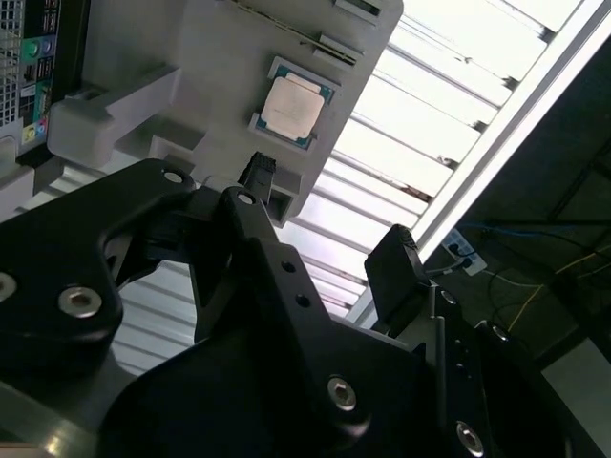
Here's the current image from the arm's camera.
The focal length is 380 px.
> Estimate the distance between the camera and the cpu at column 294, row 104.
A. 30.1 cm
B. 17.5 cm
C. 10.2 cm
A
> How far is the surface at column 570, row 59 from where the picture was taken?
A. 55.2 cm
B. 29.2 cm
B
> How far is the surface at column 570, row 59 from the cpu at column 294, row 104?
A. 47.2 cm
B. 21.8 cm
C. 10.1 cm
B
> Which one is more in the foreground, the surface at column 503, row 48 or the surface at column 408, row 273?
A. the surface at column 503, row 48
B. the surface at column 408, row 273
B
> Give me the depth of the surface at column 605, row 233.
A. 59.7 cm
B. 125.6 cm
B
